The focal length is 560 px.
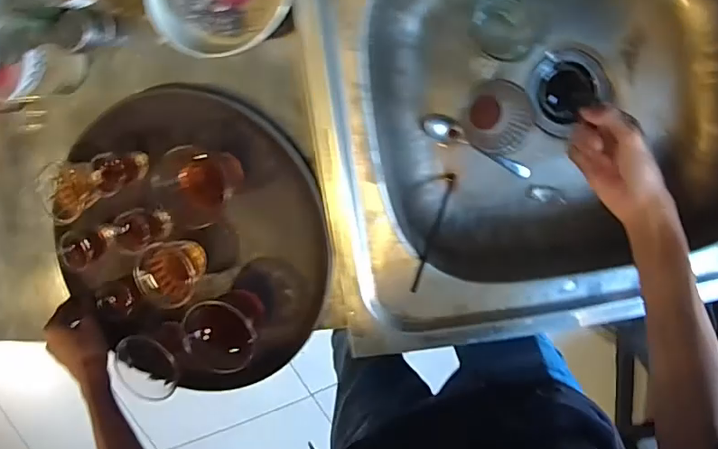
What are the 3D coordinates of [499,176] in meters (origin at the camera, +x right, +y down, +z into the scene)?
(0.174, -0.058, 0.672)

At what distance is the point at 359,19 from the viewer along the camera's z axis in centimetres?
52.3

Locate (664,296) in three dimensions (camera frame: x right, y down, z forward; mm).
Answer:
(262, 66, 425)

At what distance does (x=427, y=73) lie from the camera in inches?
25.11

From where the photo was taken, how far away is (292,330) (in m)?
0.60

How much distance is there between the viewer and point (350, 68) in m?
0.54

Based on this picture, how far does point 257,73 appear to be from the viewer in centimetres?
55.7

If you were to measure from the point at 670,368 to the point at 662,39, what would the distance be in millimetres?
421

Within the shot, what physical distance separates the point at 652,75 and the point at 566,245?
0.804ft

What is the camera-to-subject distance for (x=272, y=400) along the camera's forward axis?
1.52m

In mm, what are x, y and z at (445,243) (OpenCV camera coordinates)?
(101, 23, 643)

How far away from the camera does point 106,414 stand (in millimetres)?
490

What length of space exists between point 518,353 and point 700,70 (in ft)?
1.38

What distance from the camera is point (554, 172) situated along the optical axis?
0.65 m

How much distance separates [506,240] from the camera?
0.66m
